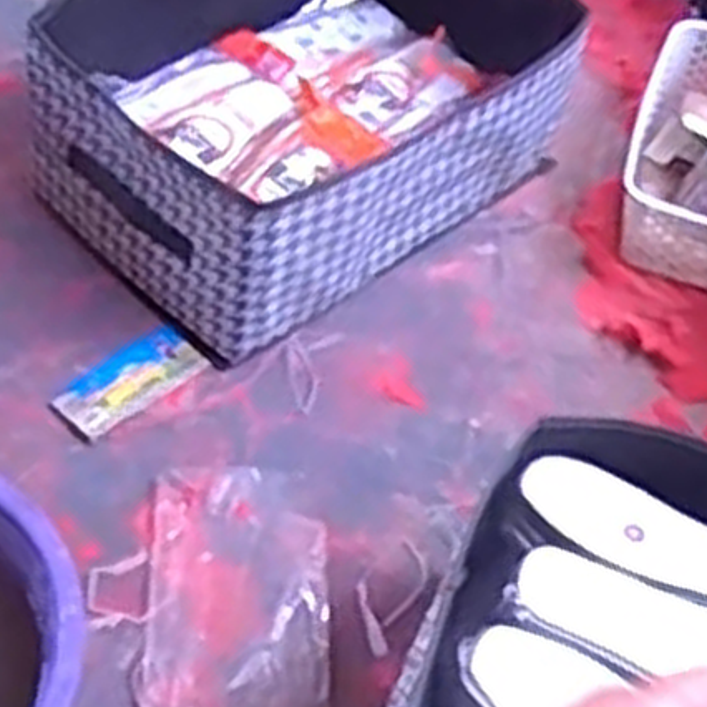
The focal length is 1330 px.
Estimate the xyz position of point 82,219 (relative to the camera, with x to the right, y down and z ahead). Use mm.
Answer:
(-237, -117, 1162)

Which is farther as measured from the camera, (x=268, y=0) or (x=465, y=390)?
(x=268, y=0)

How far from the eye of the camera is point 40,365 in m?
1.090

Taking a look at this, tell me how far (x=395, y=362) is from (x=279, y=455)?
0.480ft

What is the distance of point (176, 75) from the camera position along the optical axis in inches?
48.89

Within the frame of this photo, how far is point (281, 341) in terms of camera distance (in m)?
1.112

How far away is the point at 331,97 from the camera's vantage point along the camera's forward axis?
1.255 meters

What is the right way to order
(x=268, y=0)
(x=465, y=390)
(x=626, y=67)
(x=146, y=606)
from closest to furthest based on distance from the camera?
(x=146, y=606), (x=465, y=390), (x=268, y=0), (x=626, y=67)

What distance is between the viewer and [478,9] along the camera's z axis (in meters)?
1.287

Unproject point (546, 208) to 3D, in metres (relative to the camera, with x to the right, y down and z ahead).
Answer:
(0.186, -0.139, 1.264)

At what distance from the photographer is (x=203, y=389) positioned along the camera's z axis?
108.5 cm

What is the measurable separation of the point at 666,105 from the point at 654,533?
1.877 feet

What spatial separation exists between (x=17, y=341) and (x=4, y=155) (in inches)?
8.92

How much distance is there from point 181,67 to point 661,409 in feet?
1.770

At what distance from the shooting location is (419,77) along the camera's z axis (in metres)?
1.286

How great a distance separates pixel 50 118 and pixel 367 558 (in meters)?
0.448

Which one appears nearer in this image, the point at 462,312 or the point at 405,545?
the point at 405,545

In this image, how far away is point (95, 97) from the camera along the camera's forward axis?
105.4 centimetres

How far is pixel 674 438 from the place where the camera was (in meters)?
0.884

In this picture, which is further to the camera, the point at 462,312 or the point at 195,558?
the point at 462,312

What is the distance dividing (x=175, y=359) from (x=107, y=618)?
239 mm

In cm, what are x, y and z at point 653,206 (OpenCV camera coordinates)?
(27.5, -13.5, 120.4)

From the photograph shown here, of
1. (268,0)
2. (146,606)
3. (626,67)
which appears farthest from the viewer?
(626,67)
